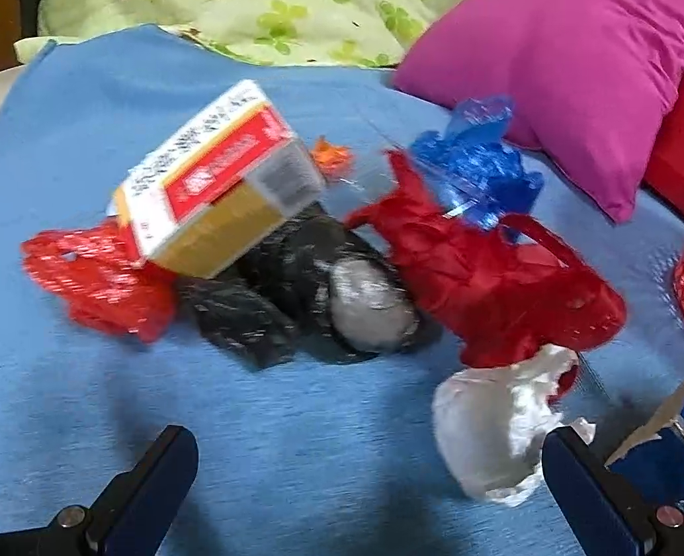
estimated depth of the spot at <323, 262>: 162 mm
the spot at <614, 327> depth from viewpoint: 107 mm
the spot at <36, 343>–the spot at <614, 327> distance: 258 mm
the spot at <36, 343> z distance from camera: 169 mm
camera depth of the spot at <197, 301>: 156 mm
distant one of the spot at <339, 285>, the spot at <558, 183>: The spot at <558, 183>
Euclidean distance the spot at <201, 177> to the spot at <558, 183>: 329 mm
